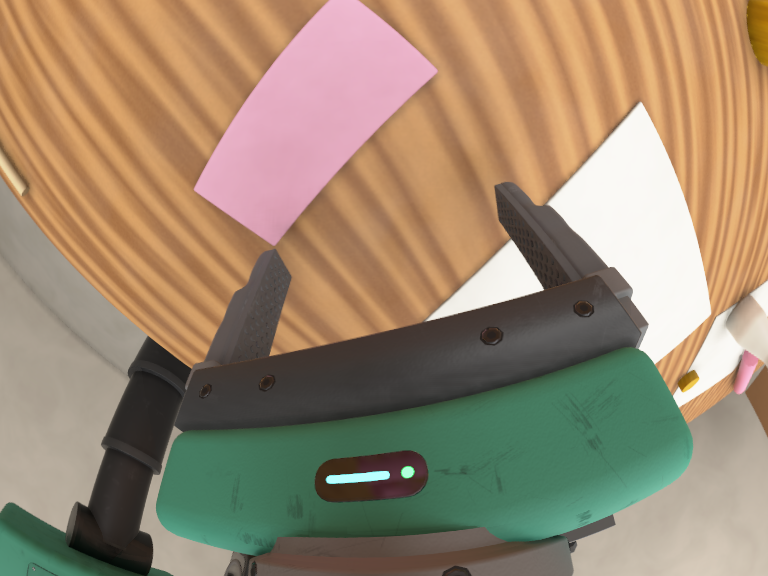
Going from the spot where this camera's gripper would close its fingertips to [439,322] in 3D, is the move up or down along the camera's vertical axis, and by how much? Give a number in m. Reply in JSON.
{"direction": "down", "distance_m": 0.034}

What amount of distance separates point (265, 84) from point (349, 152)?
0.054 metres

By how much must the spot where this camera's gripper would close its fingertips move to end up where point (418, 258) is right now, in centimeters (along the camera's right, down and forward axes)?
(2.0, 0.9, 3.7)

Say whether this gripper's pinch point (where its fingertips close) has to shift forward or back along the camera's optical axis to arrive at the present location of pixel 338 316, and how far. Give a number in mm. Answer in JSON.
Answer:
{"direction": "forward", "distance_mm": 66}

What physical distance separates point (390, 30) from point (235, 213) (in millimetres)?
124

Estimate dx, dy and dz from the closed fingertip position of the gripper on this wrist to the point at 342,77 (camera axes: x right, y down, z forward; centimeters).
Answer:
(-1.9, -6.7, -3.2)

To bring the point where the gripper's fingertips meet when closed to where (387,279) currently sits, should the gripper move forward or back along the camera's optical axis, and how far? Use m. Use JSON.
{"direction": "forward", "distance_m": 0.047}

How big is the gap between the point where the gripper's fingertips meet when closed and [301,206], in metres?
0.049

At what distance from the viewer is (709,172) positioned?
0.136 m

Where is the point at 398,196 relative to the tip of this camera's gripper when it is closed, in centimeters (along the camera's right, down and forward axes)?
(0.7, -2.1, 1.1)

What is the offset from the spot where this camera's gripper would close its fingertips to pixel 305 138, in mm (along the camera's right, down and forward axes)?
(-39, -45, -14)

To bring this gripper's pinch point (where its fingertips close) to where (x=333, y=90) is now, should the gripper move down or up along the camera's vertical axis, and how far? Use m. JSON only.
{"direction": "up", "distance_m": 0.063}

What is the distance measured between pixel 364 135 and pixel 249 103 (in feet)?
0.193

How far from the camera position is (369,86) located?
122mm

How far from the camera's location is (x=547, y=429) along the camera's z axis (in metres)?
0.041

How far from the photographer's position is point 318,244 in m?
0.179

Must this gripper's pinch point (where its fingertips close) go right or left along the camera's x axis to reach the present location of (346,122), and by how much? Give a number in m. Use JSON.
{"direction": "left", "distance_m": 0.018}

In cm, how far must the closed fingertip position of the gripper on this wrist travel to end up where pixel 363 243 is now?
3.2

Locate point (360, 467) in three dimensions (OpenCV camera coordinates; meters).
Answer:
(-0.004, 0.029, 0.045)

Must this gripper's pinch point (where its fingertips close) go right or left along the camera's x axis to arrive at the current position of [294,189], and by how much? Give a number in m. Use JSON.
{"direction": "left", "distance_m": 0.047}
